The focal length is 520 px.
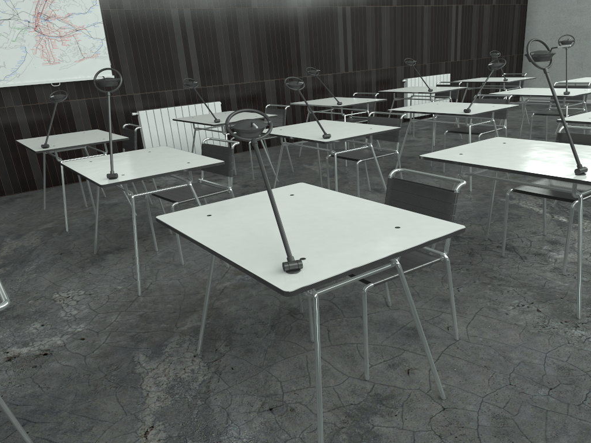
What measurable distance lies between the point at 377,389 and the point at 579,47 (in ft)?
30.7

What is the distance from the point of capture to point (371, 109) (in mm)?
6099

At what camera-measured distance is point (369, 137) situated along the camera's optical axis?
4.33 meters

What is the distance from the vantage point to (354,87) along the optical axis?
7734mm

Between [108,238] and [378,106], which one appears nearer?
[108,238]

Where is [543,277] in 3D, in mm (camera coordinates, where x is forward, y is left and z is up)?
(2719, -1306, -297)

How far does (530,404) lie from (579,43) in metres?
9.24

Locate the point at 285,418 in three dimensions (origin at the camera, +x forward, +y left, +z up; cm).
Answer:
(183, 4, -70)

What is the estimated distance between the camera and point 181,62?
20.0 ft

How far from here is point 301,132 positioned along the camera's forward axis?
12.5ft

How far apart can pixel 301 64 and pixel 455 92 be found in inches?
83.1

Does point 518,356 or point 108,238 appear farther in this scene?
point 108,238

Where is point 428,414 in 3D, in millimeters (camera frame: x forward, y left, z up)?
(1801, -465, -674)

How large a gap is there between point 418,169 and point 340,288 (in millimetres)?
2816

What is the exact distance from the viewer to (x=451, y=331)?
7.50 feet

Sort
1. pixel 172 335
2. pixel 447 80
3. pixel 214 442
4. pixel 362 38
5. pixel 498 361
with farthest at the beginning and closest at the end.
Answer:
pixel 447 80 → pixel 362 38 → pixel 172 335 → pixel 498 361 → pixel 214 442

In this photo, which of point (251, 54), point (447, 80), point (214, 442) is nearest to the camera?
point (214, 442)

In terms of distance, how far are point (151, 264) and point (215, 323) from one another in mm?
957

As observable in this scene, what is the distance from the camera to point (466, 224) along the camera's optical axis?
141 inches

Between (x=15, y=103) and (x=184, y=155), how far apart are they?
3.03 m

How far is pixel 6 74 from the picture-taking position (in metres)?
5.03

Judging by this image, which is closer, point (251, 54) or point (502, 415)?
point (502, 415)

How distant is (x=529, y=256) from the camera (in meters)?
2.99
